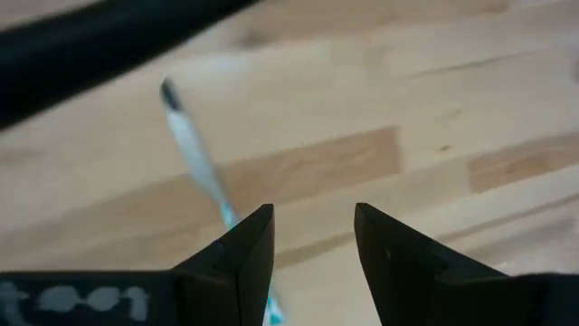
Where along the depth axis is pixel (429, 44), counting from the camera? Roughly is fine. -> Approx. 28 cm
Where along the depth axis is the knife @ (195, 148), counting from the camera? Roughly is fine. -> Approx. 25 cm
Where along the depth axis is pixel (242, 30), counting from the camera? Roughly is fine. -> Approx. 24 cm
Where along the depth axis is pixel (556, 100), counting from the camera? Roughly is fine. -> Approx. 33 cm
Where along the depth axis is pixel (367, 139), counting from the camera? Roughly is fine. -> Approx. 28 cm
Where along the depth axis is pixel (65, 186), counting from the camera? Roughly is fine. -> Approx. 23 cm
